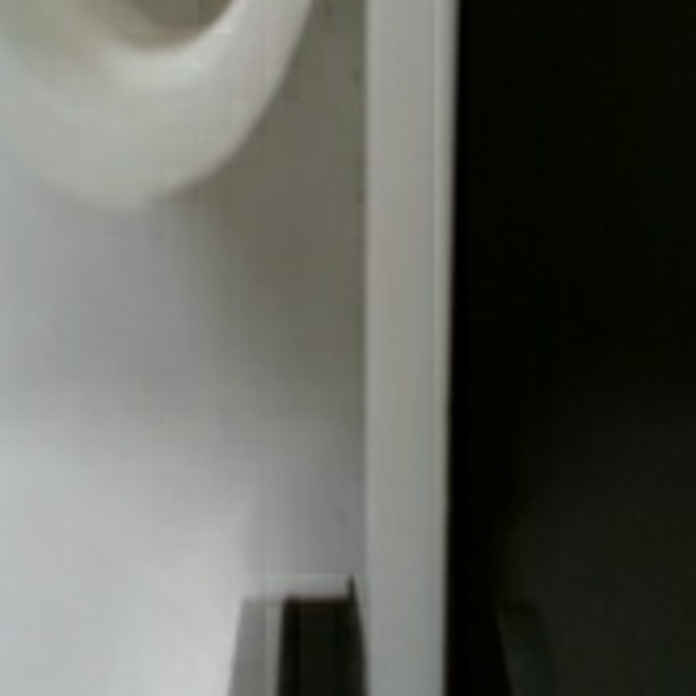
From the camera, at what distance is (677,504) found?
94 millimetres

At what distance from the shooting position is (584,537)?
96 millimetres

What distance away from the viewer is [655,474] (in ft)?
0.307

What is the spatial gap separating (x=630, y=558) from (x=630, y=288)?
0.89 inches

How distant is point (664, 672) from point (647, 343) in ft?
0.095

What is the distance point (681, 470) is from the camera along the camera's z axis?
3.67 inches

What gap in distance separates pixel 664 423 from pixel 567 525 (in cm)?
1.5

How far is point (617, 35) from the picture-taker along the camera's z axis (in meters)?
0.083

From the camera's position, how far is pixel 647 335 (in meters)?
0.090

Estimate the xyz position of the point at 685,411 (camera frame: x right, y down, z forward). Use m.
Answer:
(0.046, 0.005, 0.092)

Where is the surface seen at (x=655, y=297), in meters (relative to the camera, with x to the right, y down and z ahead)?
(0.041, -0.004, 0.089)

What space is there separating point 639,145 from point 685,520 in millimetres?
31

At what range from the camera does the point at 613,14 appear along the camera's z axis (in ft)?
0.272

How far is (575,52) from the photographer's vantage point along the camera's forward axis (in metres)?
0.084

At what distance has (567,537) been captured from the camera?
9.6 cm

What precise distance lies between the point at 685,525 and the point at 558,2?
4.5cm

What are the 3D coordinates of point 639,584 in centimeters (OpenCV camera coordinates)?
(4.1, 1.9, 9.7)

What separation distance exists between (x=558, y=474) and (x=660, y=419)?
0.046 feet
